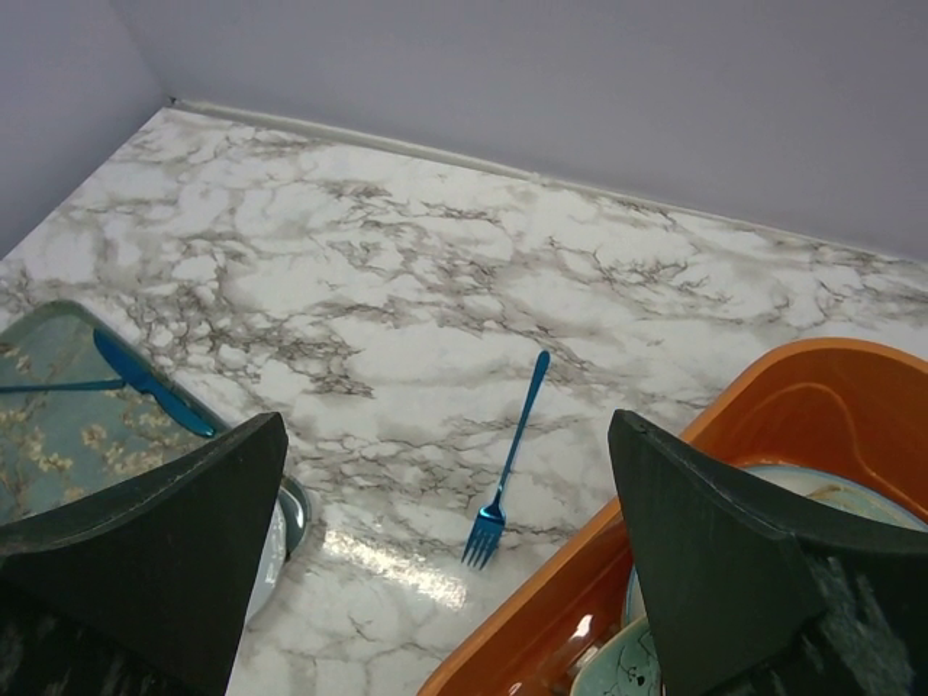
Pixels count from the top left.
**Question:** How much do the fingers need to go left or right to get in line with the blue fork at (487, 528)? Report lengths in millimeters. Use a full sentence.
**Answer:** The side offset from the fingertips to the blue fork at (487, 528) works out to 23 millimeters right.

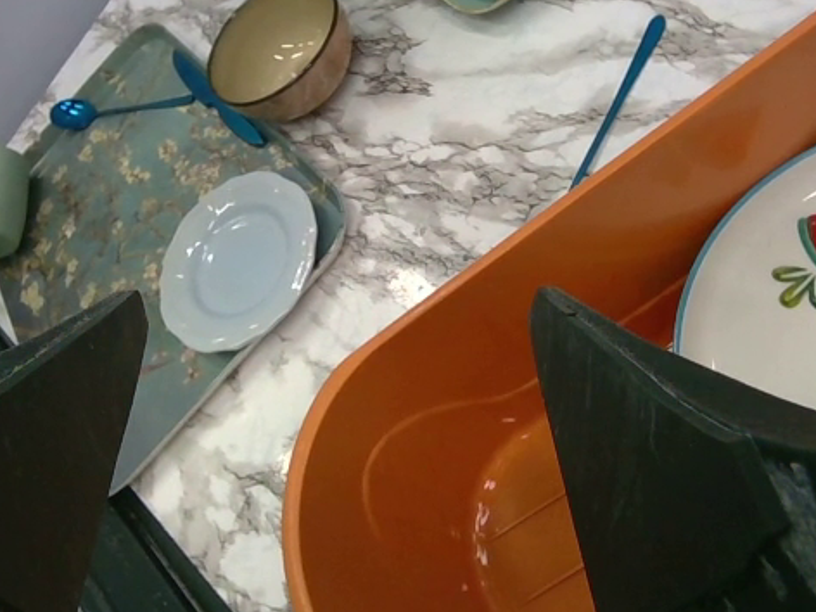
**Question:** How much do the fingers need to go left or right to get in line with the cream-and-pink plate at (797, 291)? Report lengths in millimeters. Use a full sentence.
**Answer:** The side offset from the fingertips to the cream-and-pink plate at (797, 291) works out to 185 millimeters right.

